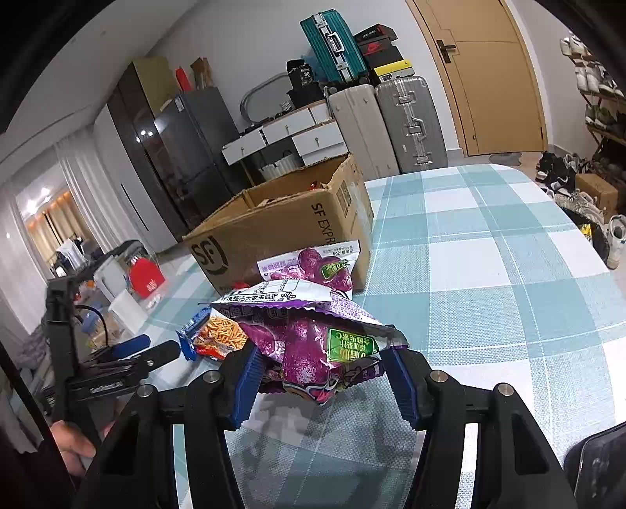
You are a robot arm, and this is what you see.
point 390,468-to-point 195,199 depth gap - 2.0 meters
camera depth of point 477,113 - 1.4 meters
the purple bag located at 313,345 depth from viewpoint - 0.1 meters
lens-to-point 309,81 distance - 1.3 meters
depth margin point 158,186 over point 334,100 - 0.8 meters
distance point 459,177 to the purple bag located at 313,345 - 0.4 meters
